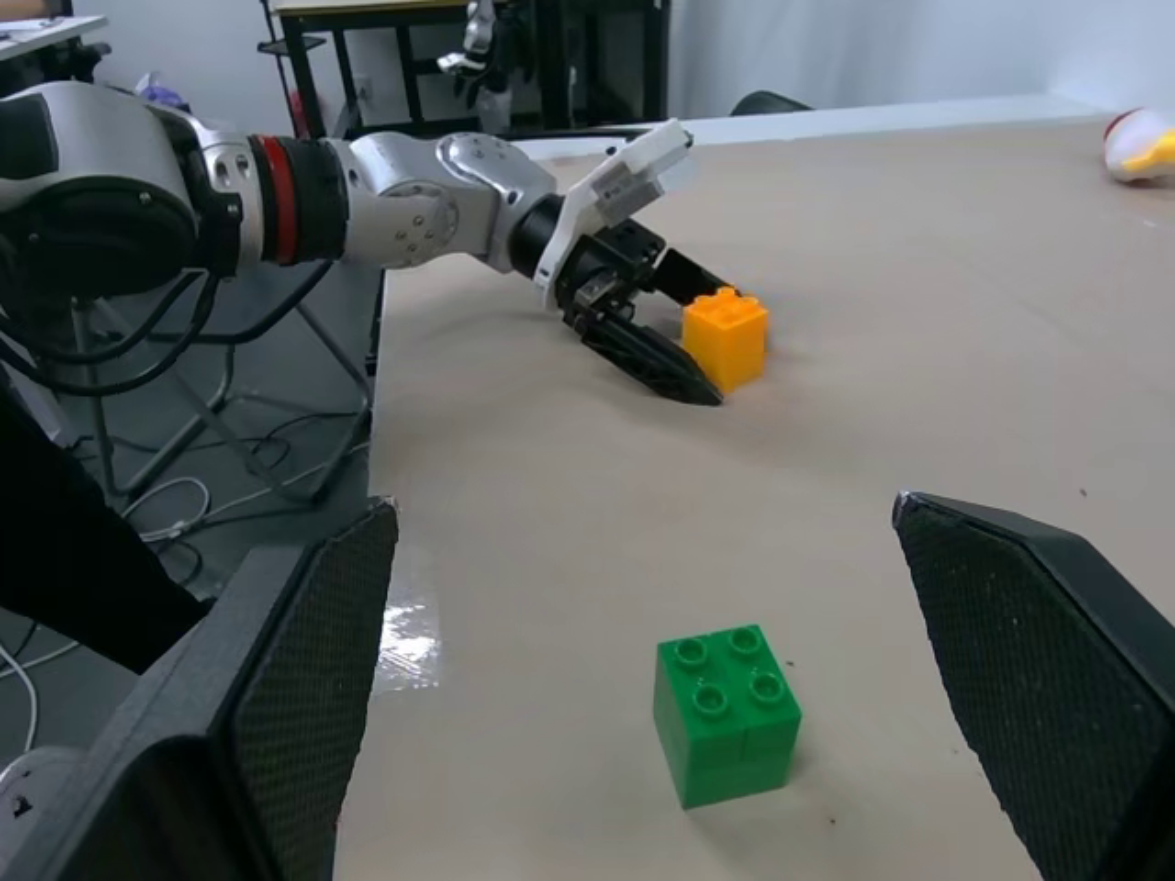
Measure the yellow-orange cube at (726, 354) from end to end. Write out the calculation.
Physical span ≈ 5.2 cm
Edges: (726, 289), (726, 391)
Span in the image = 391 − 289 = 102 px
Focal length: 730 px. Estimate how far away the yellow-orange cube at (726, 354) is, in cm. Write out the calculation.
Distance = focal length × physical span ÷ span in the image = 730 × 5.2 ÷ 102 = 37.2 cm
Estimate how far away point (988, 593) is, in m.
0.080
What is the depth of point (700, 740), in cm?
18.0
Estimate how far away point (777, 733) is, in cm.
18.6
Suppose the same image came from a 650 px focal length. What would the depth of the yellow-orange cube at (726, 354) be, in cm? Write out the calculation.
Distance = focal length × physical span ÷ span in the image = 650 × 5.2 ÷ 102 = 33.1 cm
